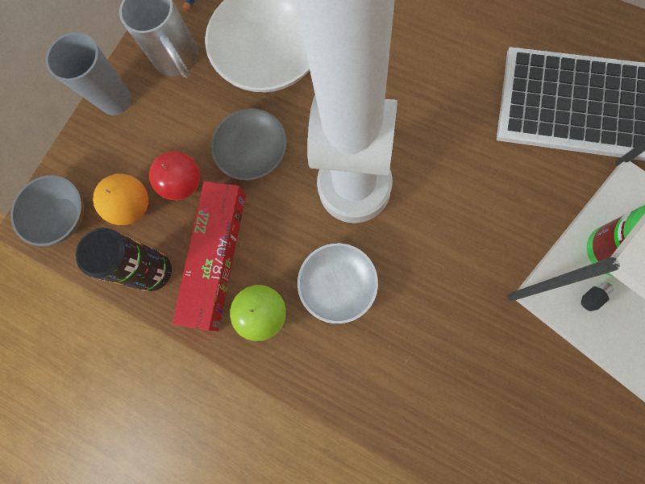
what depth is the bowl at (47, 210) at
Somewhere near 64.8 cm.
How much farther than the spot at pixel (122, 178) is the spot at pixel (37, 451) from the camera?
Roughly 73.4 cm.
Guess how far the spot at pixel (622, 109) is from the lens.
The camera is 60.3 cm from the spot at pixel (622, 109).
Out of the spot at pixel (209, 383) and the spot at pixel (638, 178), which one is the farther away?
the spot at pixel (209, 383)
